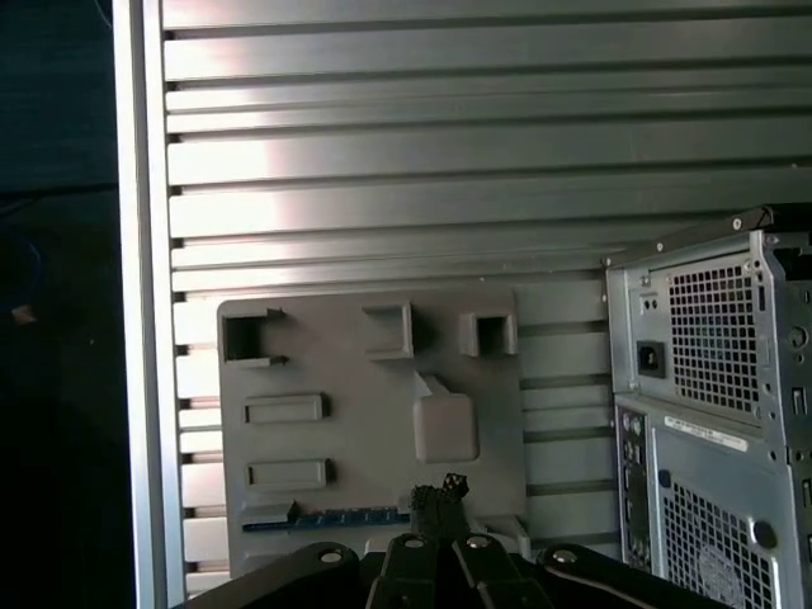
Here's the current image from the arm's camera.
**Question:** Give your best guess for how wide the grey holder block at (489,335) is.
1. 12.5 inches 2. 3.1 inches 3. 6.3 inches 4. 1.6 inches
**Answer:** 4

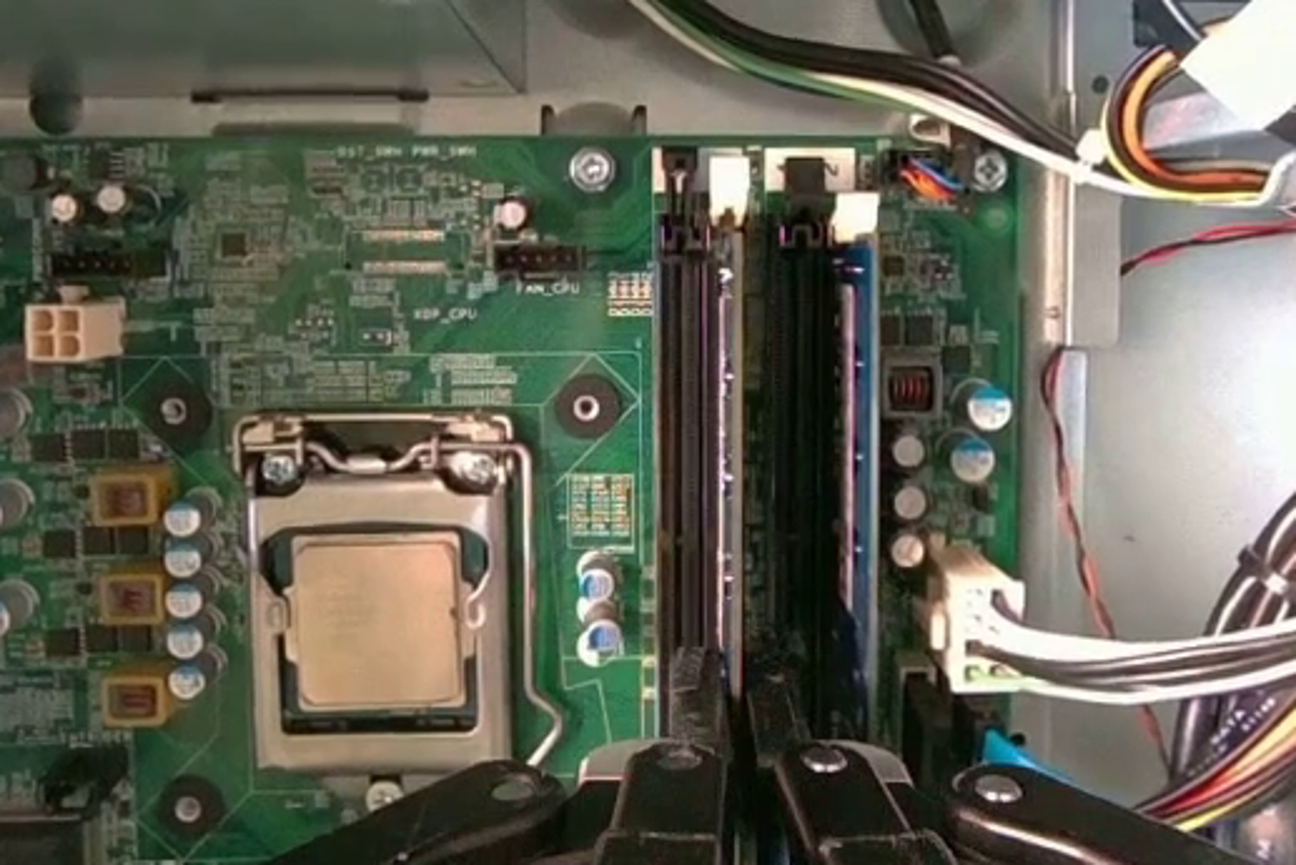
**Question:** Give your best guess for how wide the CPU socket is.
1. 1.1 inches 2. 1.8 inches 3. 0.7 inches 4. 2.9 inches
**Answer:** 2

